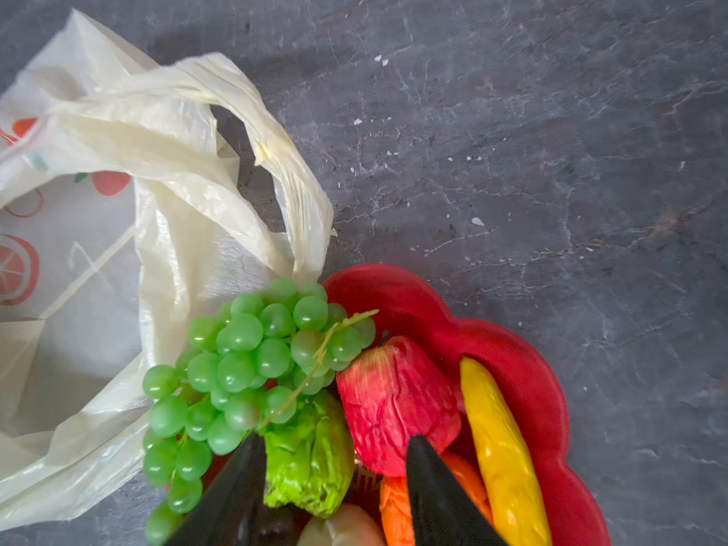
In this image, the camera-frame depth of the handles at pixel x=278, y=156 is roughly 155mm.
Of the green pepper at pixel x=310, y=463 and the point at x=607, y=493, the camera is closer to the green pepper at pixel x=310, y=463.
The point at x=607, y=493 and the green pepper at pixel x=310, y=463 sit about 195mm from each other.
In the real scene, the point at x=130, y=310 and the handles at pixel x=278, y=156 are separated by 217mm, point to point.
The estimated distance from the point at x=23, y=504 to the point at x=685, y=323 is 450mm.
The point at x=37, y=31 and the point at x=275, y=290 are 423mm apart.
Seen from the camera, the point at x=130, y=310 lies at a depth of 260mm.
